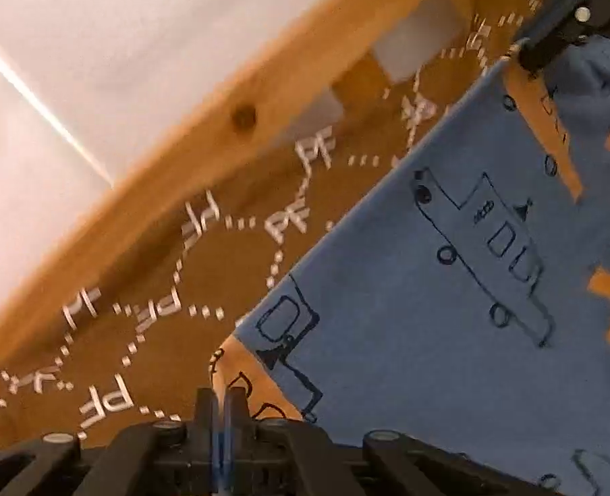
[request] Camera-to-point 17,218 range?
[reply] 36.1 cm
[request] Estimate the distance between the camera and point 202,450.
[reply] 9.7 cm
[request] Quick one: depth of point 121,243?
[reply] 34.0 cm
